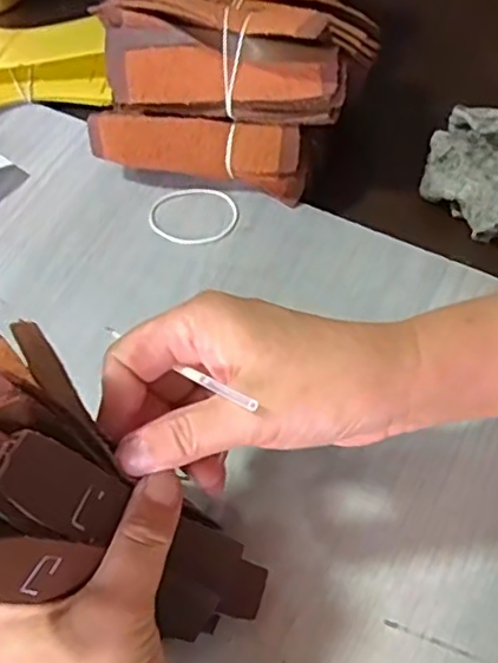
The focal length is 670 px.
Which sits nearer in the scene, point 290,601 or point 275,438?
point 275,438

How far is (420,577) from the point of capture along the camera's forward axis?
0.311m

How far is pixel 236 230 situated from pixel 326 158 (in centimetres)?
8.6

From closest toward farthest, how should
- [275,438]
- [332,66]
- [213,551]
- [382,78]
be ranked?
[275,438], [213,551], [332,66], [382,78]

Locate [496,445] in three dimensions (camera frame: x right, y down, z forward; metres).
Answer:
(0.130, 0.060, 0.336)

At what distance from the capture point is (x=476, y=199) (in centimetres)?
39.9

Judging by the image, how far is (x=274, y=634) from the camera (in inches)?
12.04

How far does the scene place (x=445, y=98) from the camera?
0.491 m

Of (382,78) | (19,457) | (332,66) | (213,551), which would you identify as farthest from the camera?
(382,78)

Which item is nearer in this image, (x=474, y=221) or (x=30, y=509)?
(x=30, y=509)

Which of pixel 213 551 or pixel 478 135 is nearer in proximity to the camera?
pixel 213 551

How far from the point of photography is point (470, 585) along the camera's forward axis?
1.000 ft

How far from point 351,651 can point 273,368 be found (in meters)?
0.148

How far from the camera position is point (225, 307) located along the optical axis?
0.884ft

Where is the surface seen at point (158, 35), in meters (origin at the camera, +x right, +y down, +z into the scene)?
(-0.047, -0.161, 0.405)

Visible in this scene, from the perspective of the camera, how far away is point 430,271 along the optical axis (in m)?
0.408

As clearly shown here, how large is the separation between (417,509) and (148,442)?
0.146 metres

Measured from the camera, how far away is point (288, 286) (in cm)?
40.9

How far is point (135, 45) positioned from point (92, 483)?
268 mm

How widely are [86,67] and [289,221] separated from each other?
191 millimetres

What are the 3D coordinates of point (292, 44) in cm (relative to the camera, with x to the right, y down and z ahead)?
(2.6, -15.5, 39.0)

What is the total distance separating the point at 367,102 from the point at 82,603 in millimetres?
389

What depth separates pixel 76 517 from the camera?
247 mm
